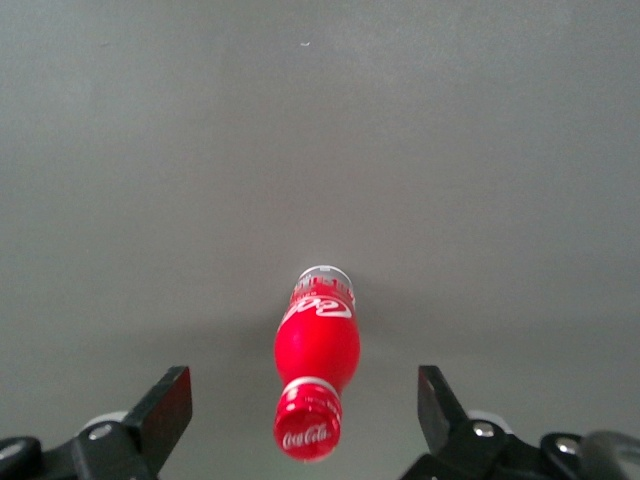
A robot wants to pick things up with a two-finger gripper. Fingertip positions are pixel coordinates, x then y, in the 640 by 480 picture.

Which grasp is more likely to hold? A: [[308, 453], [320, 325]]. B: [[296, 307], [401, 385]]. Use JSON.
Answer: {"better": "A", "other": "misses"}

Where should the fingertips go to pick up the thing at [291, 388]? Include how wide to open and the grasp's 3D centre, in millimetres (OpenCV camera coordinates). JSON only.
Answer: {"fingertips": [[258, 387], [361, 395]], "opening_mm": 50, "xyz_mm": [-7, 73, 186]}

